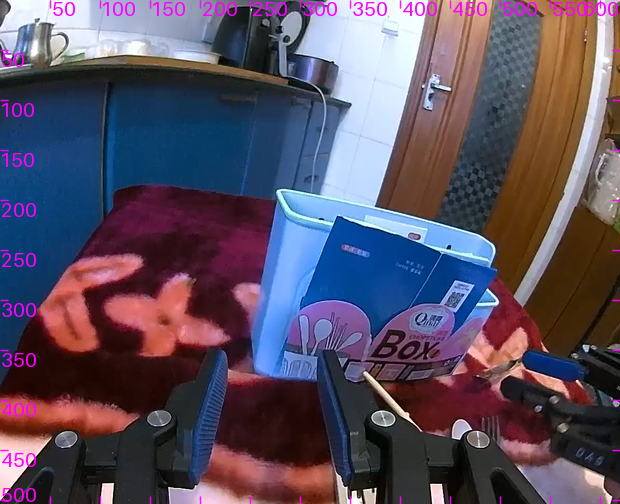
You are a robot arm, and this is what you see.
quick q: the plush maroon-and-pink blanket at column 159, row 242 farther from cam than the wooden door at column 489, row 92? no
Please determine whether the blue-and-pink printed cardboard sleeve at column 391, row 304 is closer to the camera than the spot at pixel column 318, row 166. yes
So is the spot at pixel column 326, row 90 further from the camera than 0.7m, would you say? yes
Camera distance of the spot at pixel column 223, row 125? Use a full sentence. In this image, the depth of the spot at pixel column 223, row 125 is roughly 0.71m.
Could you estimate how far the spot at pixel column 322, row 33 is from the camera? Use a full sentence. The z-distance from the camera to the spot at pixel column 322, row 33 is 1.34m.
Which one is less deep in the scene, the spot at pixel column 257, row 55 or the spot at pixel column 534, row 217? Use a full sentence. Measured from the camera, the closer of the spot at pixel column 257, row 55 and the spot at pixel column 534, row 217 is the spot at pixel column 257, row 55.
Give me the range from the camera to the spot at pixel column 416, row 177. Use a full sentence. The camera depth at the spot at pixel column 416, row 177 is 1.43m.
